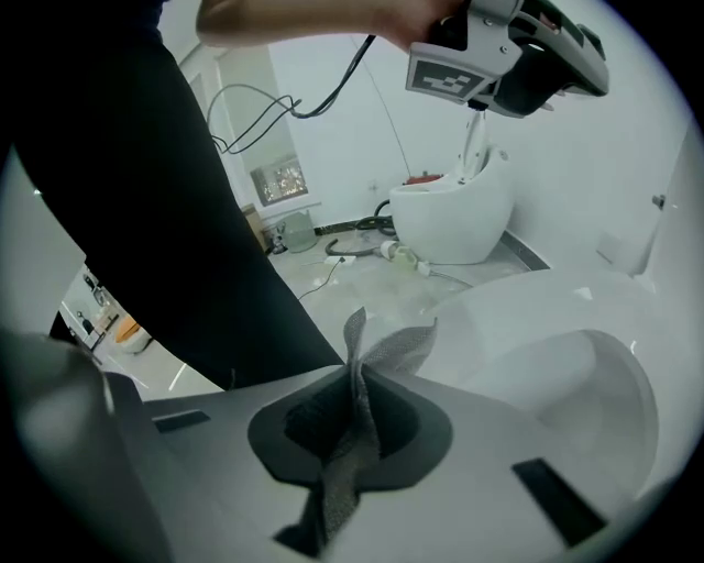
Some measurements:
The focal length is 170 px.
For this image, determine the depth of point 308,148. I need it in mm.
about 1280 millimetres
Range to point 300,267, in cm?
about 123.9 centimetres
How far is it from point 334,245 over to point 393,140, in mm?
about 1041 millimetres
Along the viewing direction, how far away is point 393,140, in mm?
about 1121 millimetres
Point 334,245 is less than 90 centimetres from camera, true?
no
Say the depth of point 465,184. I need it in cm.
about 59.2 centimetres
